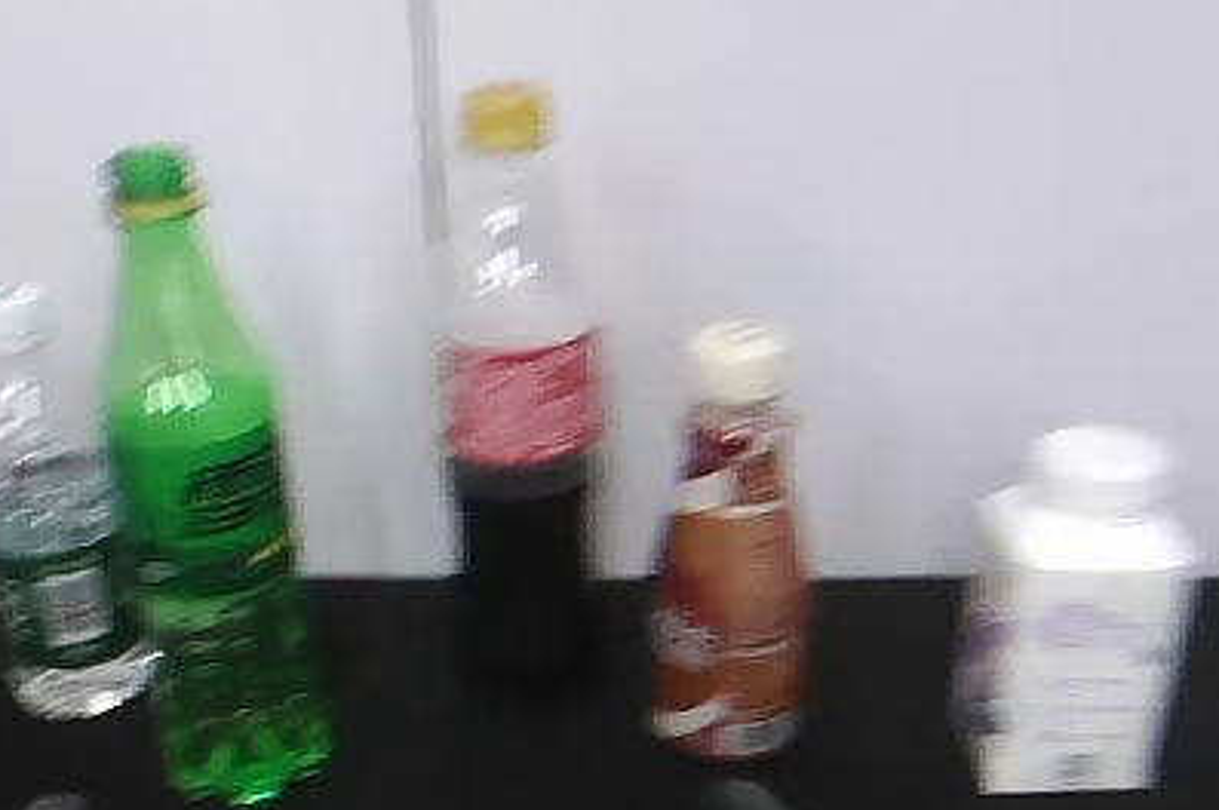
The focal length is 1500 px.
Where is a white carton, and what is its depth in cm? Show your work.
Location: (1079, 621)
Endpoints: (1050, 792), (1107, 425)
Span in the image = √((1107 − 1050)² + (792 − 425)²) = 371 px
Actual span ≈ 12.1 cm
Distance = focal length × actual span ÷ span in the image = 1500 × 12.1 ÷ 371 = 48.9 cm
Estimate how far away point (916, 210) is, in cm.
56.6
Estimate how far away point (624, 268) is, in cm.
58.9
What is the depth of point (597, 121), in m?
0.562
